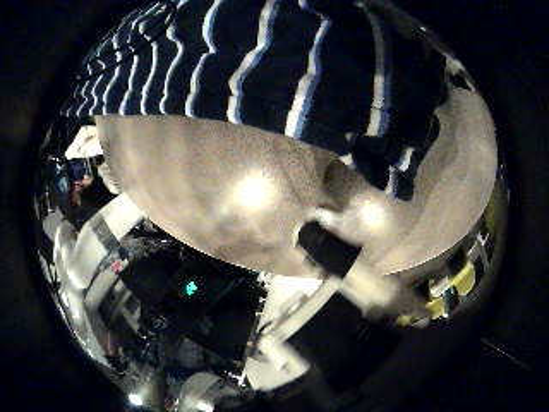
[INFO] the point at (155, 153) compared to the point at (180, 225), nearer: the point at (155, 153)
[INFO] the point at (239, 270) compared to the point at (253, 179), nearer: the point at (253, 179)
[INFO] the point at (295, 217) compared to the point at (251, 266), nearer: the point at (295, 217)
